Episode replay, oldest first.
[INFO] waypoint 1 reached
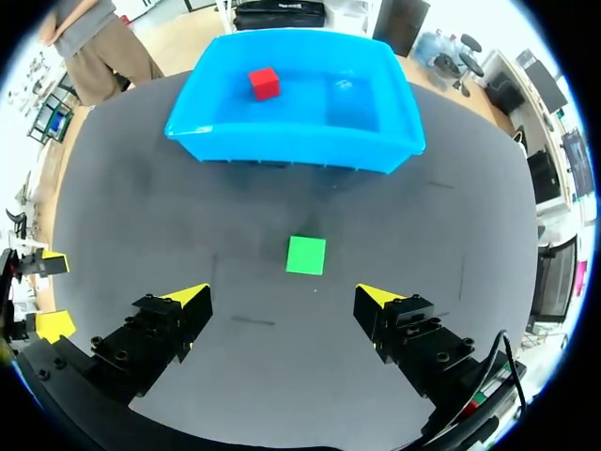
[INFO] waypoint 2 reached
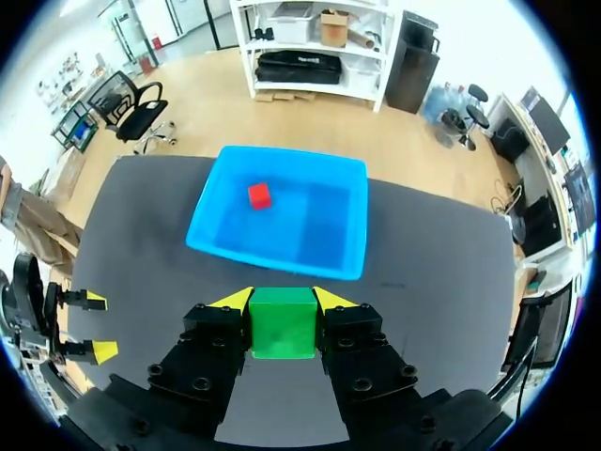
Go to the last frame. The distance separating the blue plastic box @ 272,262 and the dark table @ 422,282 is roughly 9.8 inches.
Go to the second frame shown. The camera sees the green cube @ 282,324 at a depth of 3.4 inches.
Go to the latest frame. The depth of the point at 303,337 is 3.4 inches.
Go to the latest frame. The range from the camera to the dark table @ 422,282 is 10.4 inches.
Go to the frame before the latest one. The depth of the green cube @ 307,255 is 6.3 inches.
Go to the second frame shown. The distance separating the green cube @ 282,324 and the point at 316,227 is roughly 9.1 inches.
